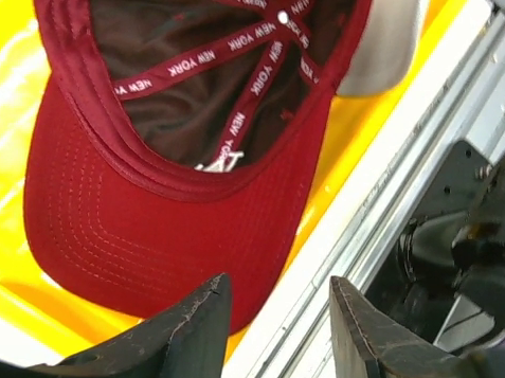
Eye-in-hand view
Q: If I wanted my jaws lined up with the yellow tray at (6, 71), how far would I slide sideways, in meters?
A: left 0.170 meters
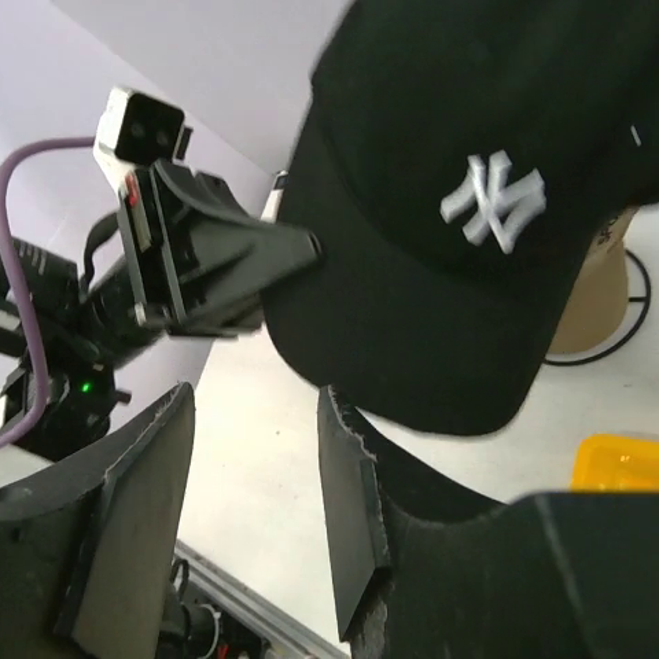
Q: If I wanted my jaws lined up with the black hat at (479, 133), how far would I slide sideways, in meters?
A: right 0.079 meters
